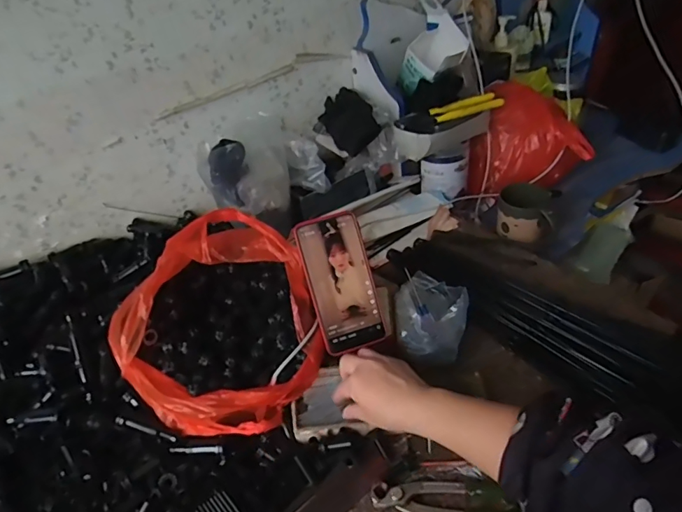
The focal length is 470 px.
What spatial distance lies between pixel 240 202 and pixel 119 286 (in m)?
0.217

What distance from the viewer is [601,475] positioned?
315 mm

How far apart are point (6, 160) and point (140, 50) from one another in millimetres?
233

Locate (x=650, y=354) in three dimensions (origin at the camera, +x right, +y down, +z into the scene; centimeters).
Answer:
(35.5, 11.3, 52.2)

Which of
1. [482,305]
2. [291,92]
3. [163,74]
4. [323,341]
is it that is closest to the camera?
[323,341]

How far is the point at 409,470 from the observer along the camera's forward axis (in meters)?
0.496

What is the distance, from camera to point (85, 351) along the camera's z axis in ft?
1.890

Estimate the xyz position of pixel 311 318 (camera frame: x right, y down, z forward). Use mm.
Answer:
(-35, 76, 569)

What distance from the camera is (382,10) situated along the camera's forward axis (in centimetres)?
87.8

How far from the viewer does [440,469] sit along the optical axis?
19.62 inches

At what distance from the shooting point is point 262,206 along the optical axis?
76.2 cm

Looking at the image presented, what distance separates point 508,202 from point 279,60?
0.471 meters

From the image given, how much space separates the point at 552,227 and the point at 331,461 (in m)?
0.533

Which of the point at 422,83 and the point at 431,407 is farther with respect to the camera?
the point at 422,83

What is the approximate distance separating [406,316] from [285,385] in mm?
180

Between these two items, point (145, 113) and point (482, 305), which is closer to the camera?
point (482, 305)

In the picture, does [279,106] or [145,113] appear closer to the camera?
[145,113]

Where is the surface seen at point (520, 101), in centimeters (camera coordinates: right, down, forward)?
(33.4, -28.6, 85.7)

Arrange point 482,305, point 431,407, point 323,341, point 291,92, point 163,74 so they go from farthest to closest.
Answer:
1. point 291,92
2. point 163,74
3. point 482,305
4. point 323,341
5. point 431,407

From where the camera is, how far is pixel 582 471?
32.2cm

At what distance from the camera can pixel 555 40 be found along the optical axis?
3.682 feet

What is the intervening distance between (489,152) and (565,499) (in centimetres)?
70.4

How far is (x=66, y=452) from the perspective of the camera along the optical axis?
0.500 metres
